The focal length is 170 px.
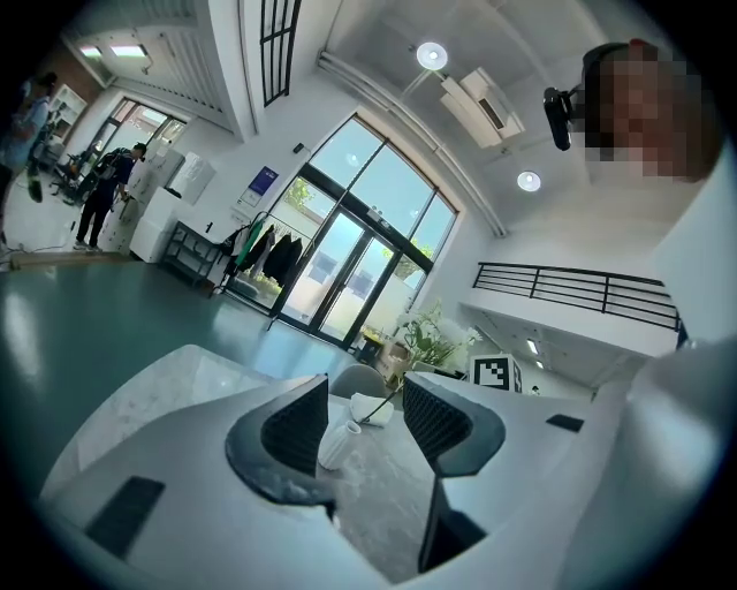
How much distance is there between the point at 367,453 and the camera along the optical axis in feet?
1.34

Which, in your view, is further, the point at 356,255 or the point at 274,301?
the point at 356,255

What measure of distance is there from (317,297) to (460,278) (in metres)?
3.70

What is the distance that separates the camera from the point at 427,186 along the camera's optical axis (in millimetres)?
4013

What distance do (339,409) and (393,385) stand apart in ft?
9.37

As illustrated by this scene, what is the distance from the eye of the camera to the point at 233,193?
219.2 cm

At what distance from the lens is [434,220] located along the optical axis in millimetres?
4249

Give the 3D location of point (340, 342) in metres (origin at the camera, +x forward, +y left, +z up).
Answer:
(3.696, 0.572, -1.107)

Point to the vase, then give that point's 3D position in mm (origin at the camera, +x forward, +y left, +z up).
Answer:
(340, 444), at (299, 56, -323)

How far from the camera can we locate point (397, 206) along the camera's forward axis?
376.3cm

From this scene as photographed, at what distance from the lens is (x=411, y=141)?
3203 millimetres

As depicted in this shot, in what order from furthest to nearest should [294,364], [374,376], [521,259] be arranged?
[521,259], [294,364], [374,376]

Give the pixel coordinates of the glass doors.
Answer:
(334, 267)

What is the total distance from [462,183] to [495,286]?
277.9 centimetres

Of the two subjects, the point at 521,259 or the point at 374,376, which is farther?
the point at 521,259

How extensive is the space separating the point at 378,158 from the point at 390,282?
9.538 ft

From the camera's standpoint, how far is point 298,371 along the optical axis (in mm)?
1991

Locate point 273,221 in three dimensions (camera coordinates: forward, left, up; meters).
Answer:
(2.632, 1.573, 1.194)

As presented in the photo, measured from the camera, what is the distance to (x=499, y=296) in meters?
3.68
